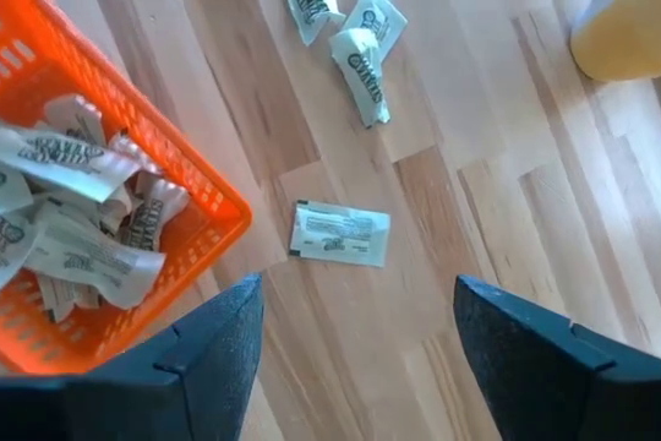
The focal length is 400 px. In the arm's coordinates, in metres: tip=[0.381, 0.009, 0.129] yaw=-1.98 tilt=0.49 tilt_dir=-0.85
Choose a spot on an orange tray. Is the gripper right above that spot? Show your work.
Orange tray: pixel (11, 55)
Spot straight below the gripper: (294, 269)
Error right in the image ≈ -0.146 m
Error up in the image ≈ 0.107 m
Image right, in the arm's axes = (cos(yaw), sin(yaw)) = (cos(-1.98), sin(-1.98)) = (-0.398, -0.917)
Image up, in the arm's axes = (-sin(yaw), cos(yaw)) = (0.917, -0.398)
Move = error right * image right + error up * image up = -0.146 * (-0.398, -0.917) + 0.107 * (0.917, -0.398) = (0.156, 0.091) m
Target = tip + move = (0.381, 0.009) + (0.156, 0.091) = (0.537, 0.100) m
Distance to move = sqrt(0.156^2 + 0.091^2) = 0.181 m
Lined up (within 0.02 m)? 0.181 >= 0.02, so no
